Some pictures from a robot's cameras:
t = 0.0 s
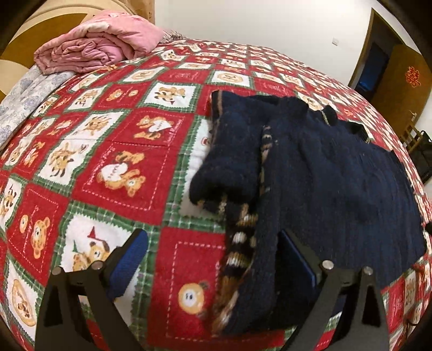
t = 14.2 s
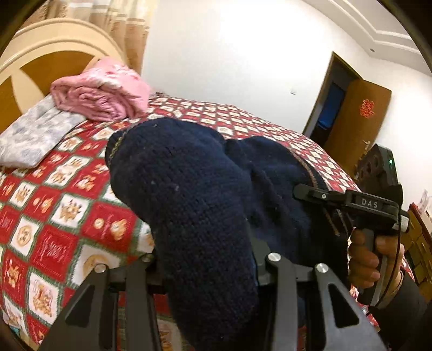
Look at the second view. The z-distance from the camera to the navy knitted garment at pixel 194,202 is 6.9 cm.
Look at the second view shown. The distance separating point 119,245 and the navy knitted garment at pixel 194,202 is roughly 19.9 cm.
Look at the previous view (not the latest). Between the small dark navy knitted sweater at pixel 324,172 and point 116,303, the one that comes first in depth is point 116,303.
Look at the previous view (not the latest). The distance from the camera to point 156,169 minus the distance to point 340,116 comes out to -16.9 cm.
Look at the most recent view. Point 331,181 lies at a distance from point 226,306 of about 82.0 cm.
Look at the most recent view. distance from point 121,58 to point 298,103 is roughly 226.6 cm
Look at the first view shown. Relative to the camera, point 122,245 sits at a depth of 8.2 cm.
